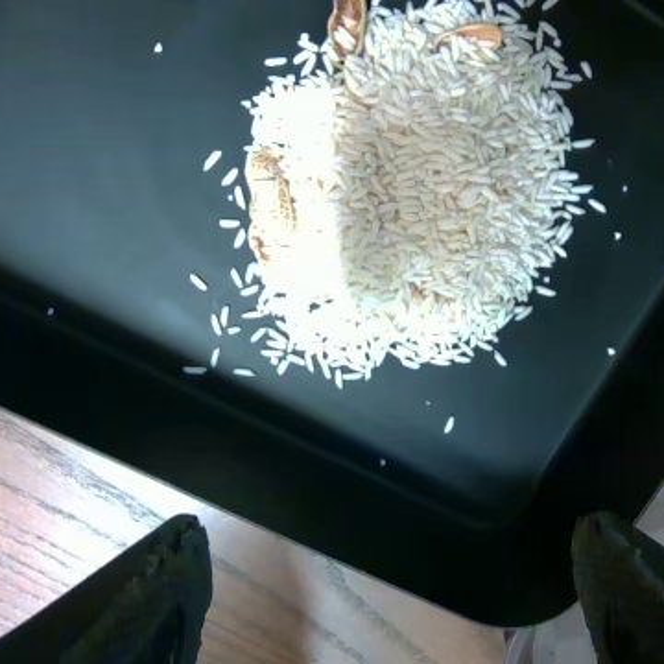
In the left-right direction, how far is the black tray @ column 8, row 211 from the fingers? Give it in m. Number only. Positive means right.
-0.112
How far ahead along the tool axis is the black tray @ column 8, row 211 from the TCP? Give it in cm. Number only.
10.3
